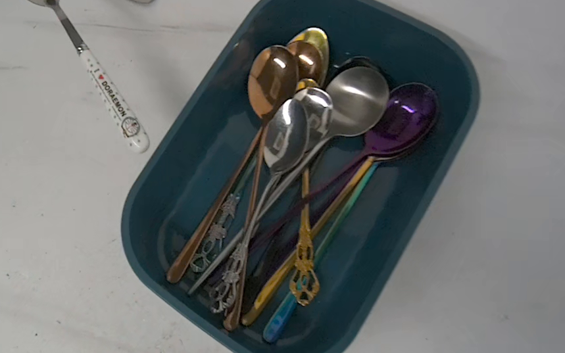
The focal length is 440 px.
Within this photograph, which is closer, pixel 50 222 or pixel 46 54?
pixel 50 222

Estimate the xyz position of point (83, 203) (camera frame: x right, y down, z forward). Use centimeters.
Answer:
(-16.7, 2.0, 34.3)

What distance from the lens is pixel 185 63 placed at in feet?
1.300

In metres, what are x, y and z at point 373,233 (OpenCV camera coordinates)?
(0.062, 0.040, 0.350)

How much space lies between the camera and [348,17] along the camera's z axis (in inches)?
14.22

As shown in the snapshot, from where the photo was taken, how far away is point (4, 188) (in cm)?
33.9

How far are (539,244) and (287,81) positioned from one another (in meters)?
0.210

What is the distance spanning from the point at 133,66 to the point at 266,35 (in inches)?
4.89

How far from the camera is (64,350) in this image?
30.2 cm

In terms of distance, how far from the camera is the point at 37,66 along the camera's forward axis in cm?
38.3

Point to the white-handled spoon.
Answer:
(107, 92)

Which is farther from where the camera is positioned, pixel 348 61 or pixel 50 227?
pixel 348 61

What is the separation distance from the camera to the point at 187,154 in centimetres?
33.0

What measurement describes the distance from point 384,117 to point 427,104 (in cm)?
2.8

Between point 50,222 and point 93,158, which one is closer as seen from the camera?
point 50,222

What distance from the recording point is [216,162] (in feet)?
1.184

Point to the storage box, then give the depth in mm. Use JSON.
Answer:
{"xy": [138, 221], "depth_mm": 292}

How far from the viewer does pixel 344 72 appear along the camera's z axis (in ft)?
1.228

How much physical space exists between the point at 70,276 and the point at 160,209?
0.302 feet
